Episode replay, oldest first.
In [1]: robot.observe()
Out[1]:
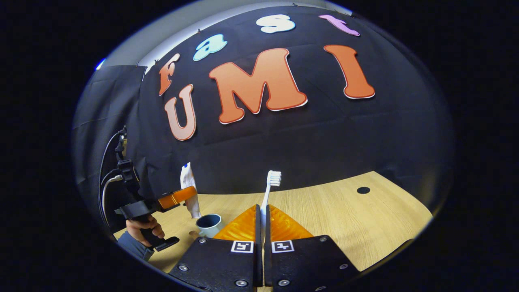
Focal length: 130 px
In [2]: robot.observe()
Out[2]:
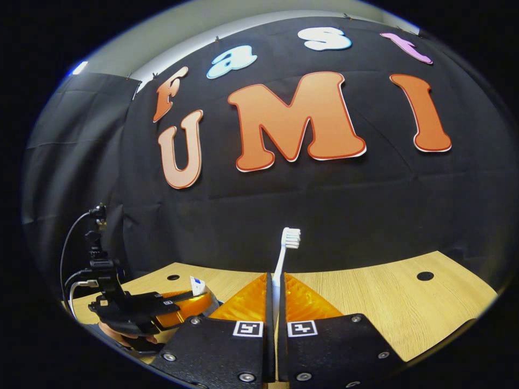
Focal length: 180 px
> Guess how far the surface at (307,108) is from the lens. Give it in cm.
Measured from the camera, the surface at (307,108) is 39.7 centimeters away.
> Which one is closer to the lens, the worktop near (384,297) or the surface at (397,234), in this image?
Comparing the worktop near (384,297) with the surface at (397,234), the nearer to the camera is the worktop near (384,297).
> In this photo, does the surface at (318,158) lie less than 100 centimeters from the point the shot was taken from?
Yes
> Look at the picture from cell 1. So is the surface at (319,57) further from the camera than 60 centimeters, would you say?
No
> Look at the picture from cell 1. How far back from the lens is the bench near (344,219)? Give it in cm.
The z-distance from the camera to the bench near (344,219) is 23.9 centimeters.
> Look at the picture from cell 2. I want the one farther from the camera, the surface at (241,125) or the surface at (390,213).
Of the pair the surface at (241,125) and the surface at (390,213), the one farther out is the surface at (241,125).
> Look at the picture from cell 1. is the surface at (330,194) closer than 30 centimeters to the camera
No
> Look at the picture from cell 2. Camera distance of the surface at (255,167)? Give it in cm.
Looking through the camera, the surface at (255,167) is about 48.4 centimeters away.
